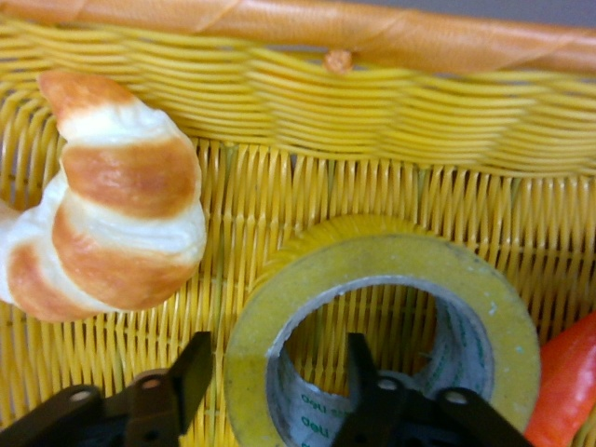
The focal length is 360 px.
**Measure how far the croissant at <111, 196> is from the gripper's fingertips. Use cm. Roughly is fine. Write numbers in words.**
Ten centimetres

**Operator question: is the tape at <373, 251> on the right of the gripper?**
Yes

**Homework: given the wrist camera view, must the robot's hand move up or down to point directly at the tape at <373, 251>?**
Up

